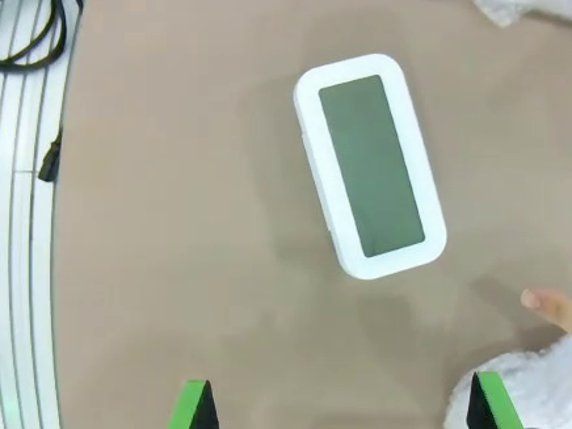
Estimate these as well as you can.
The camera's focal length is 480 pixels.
So how far away from us is the spot at pixel column 409, row 13 in this picture, in millimeters? Tell me briefly.
Around 328 millimetres.
How far is the spot at pixel column 488, row 257 from me, looking through this camera, in millimeters? Tell me briefly.
Somewhere near 331 millimetres.
Is the spot at pixel column 491, row 228 more than 700 millimetres from where the picture was taken?
no
More than 150 millimetres between the camera and the spot at pixel column 567, row 101?
yes
what is distance of the spot at pixel column 266, row 64 to the camera
[millimeters] Tell me briefly.
Depth: 334 millimetres.
